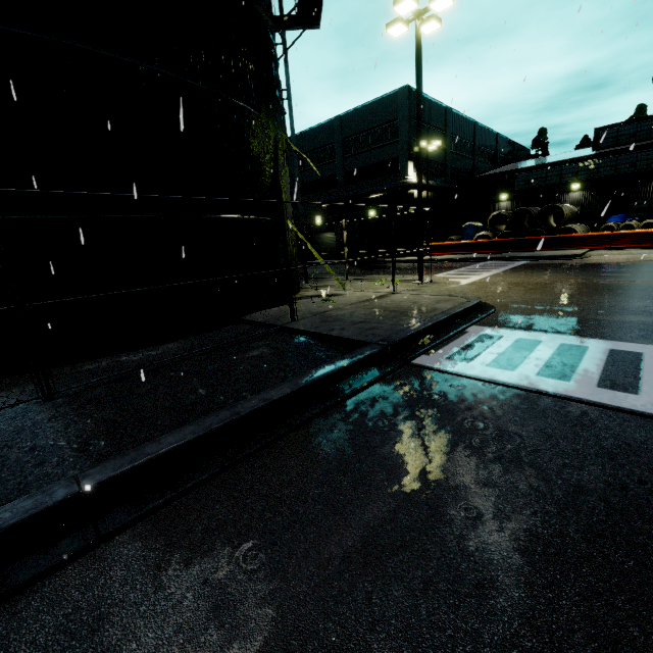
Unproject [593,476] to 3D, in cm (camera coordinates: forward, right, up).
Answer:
(283, 231, -131)

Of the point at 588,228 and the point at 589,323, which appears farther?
the point at 588,228

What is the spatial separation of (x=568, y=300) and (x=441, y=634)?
10267 mm

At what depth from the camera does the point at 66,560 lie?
94.3 inches

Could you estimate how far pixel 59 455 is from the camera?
379cm

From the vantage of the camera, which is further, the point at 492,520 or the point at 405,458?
the point at 405,458

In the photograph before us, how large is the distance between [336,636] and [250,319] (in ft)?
25.5

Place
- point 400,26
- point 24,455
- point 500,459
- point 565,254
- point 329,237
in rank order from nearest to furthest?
point 500,459, point 24,455, point 400,26, point 565,254, point 329,237

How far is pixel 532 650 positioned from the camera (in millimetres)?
1705

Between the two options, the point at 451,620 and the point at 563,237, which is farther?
the point at 563,237

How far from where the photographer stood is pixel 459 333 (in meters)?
7.20

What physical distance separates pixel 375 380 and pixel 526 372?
7.52ft

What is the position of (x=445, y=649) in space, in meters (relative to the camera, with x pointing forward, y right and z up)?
(1.74, 0.63, -1.72)

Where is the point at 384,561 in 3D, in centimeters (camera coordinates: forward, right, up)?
(224, 40, -161)

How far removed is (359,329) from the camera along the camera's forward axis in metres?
7.20

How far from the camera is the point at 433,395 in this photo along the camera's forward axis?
177 inches

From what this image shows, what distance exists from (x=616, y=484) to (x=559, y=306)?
746 cm

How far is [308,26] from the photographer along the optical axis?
1378 centimetres

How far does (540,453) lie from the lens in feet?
10.4

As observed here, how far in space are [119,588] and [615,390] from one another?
18.5 ft

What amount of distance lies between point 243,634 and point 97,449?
10.2 ft

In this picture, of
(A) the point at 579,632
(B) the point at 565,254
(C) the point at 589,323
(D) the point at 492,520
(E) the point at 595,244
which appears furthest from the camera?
(E) the point at 595,244

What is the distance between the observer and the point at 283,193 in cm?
1153
